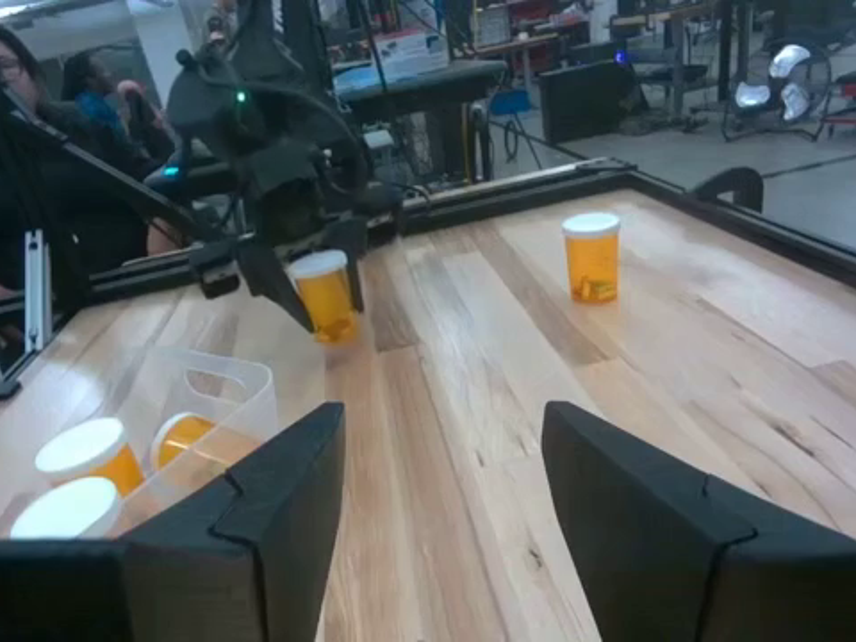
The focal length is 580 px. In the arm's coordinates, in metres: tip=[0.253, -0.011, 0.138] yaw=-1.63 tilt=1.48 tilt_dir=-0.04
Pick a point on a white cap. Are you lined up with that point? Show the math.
White cap: at (74, 510)
Going straight down, the gripper lands: below the image
Offset right in the image ≈ -0.167 m
Offset up in the image ≈ 0.101 m
Image right, in the arm's axes = (cos(yaw), sin(yaw)) = (cos(-1.63), sin(-1.63)) = (-0.059, -0.998)
Image up, in the arm's axes = (-sin(yaw), cos(yaw)) = (0.998, -0.059)
Move = offset right × image right + offset up × image up = -0.167 × (-0.059, -0.998) + 0.101 × (0.998, -0.059) = (0.111, 0.161) m
Goal = tip + move = (0.253, -0.011) + (0.111, 0.161) = (0.364, 0.150) m
Distance to move = √(0.111² + 0.161²) = 0.196 m
Lined up (within 0.02 m)? 0.196 ≥ 0.02, so no
